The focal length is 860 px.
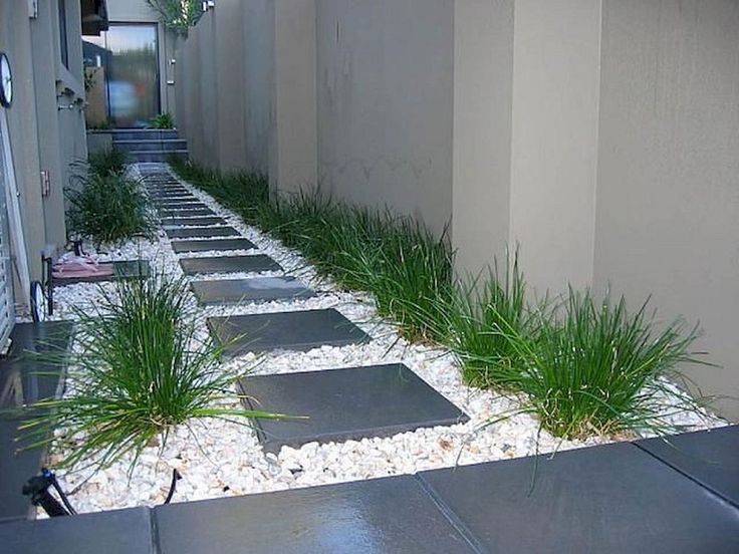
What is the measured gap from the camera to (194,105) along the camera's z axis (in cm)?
1466

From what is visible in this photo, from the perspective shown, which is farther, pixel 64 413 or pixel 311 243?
pixel 311 243

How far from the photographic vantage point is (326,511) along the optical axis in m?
1.96

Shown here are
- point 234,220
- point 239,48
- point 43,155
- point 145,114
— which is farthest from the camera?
point 145,114

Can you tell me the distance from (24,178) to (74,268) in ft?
2.97

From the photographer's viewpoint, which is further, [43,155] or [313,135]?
[313,135]

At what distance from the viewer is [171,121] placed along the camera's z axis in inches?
747

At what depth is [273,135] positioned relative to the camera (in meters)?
7.20

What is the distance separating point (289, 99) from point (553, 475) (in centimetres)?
540

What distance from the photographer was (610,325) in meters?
2.76

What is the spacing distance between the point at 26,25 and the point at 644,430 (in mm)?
3553

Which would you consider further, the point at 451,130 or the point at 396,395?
the point at 451,130

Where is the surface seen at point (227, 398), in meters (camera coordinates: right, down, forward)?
(-0.46, 0.40, 2.81)

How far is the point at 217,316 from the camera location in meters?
4.04

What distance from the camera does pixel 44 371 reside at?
3.03 meters

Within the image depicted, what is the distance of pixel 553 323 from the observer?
10.4ft

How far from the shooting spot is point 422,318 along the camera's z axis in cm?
358

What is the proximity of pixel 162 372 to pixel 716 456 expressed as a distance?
5.17 ft

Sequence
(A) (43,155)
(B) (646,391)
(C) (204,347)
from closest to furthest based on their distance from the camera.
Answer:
(B) (646,391) → (C) (204,347) → (A) (43,155)

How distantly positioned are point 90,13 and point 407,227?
9.41m

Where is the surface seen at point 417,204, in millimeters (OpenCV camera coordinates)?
(265, -405, 4801)

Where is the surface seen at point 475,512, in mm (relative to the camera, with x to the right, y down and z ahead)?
(239, 532, 1951)

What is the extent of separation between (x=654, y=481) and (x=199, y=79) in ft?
42.0
